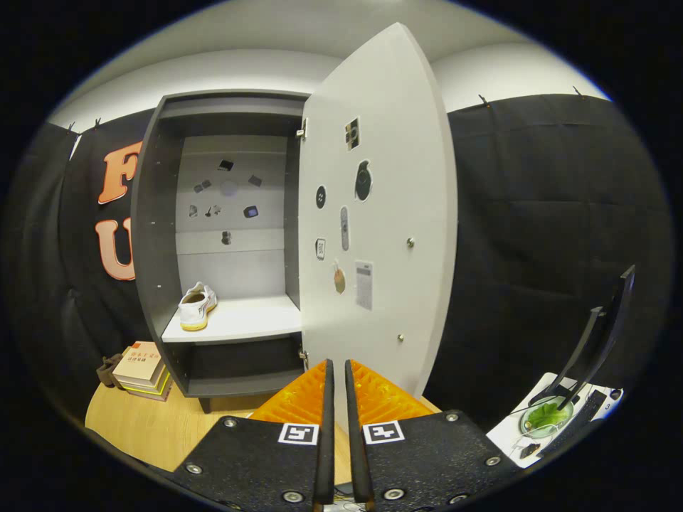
Q1. What's nearer the camera in this picture, the dark grey shoe cabinet at (x=150, y=213) or the surface at (x=496, y=280)?
Options: the surface at (x=496, y=280) | the dark grey shoe cabinet at (x=150, y=213)
A1. the dark grey shoe cabinet at (x=150, y=213)

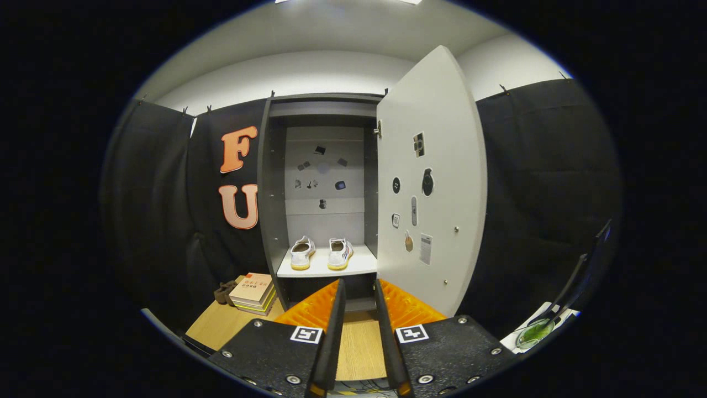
Q2. What's nearer the camera in this picture, the surface at (x=358, y=232) or the white shelf at (x=359, y=265)?
Options: the white shelf at (x=359, y=265) | the surface at (x=358, y=232)
A2. the white shelf at (x=359, y=265)

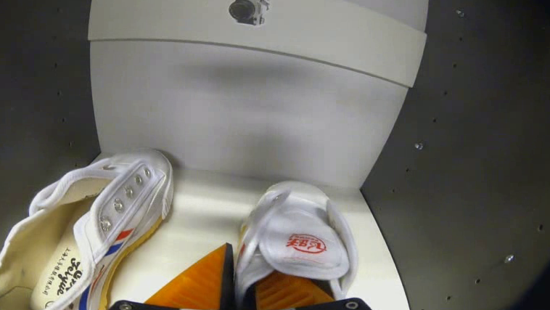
Q3. What's nearer the camera in this picture, the surface at (x=183, y=268) or the surface at (x=214, y=139)?
Options: the surface at (x=183, y=268) | the surface at (x=214, y=139)
A3. the surface at (x=183, y=268)

